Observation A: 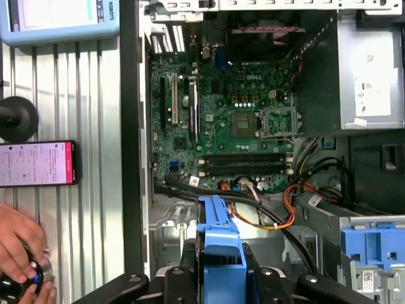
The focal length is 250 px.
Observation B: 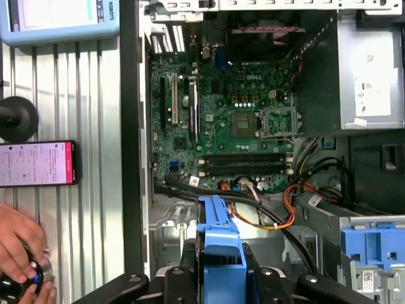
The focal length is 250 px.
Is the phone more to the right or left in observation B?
Left
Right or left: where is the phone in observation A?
Left
